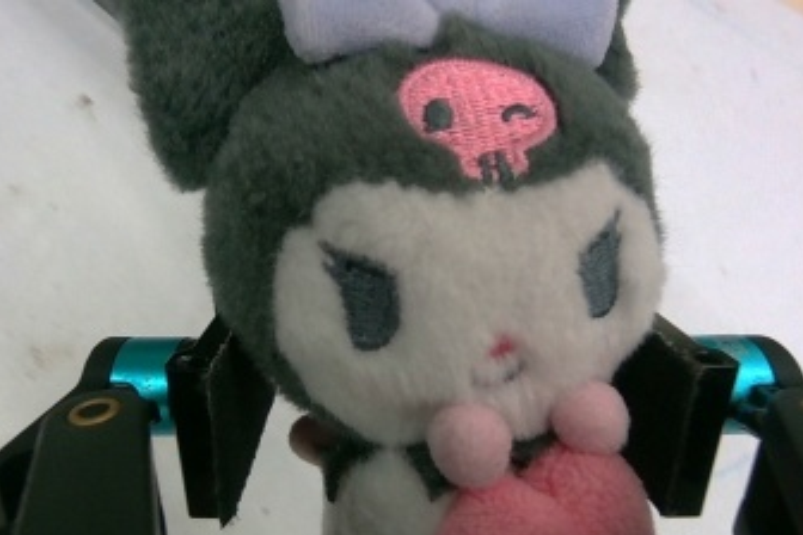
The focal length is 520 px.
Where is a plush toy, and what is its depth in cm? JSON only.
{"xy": [405, 137], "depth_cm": 4.8}
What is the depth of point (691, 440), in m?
0.075
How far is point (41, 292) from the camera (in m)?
0.209
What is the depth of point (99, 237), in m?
0.214
